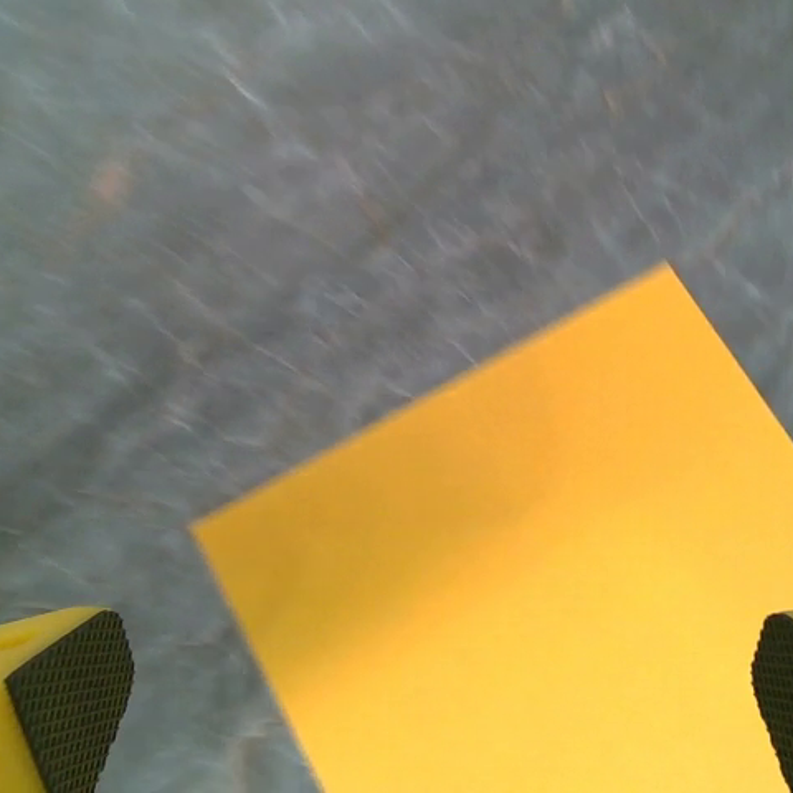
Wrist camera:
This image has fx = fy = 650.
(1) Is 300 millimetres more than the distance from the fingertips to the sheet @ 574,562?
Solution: Yes
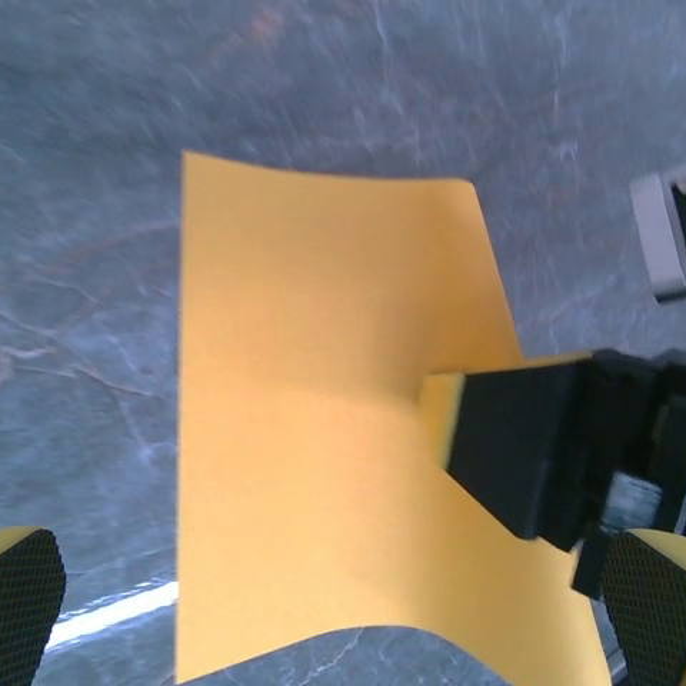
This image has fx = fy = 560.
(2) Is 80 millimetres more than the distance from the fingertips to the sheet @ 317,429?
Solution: No
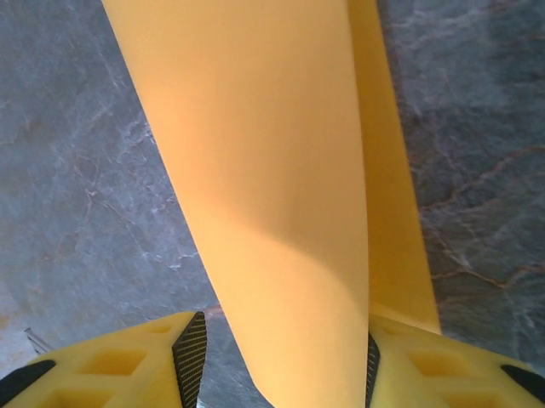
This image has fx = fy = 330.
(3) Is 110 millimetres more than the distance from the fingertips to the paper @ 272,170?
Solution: Yes
